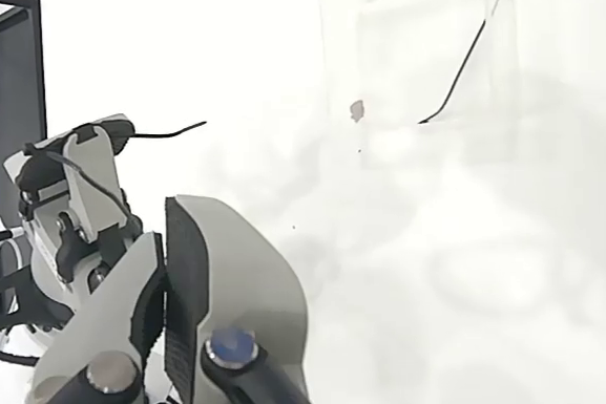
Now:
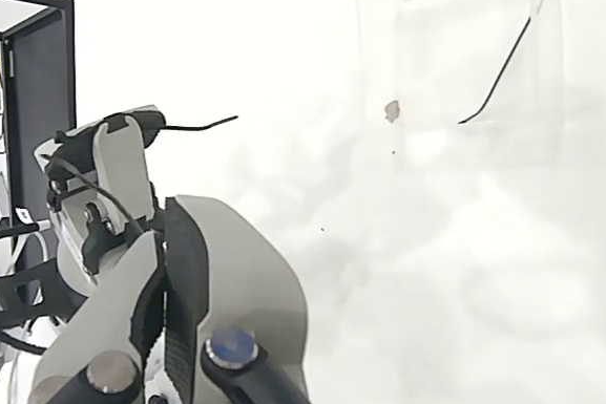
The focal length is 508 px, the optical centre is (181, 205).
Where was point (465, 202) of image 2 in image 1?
[430, 197]
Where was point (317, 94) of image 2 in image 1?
[285, 94]
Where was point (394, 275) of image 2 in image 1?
[364, 270]
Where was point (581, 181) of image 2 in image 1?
[538, 175]
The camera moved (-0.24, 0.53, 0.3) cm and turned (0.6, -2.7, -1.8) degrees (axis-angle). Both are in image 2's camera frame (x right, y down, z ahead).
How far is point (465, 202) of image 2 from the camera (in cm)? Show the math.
Same point in image 1: (430, 197)
Lens distortion: too large to triangulate
Estimated depth ≈ 29.8 cm
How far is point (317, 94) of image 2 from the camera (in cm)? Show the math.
Same point in image 1: (285, 94)
Lens distortion: small
With the camera's turn undone = (285, 94) rotated by (-0.6, 2.7, 1.8) degrees = (313, 102)
Disparity in y = 102 − 94 = 8 px, too small to triangulate
Estimated depth ≈ 37.5 cm
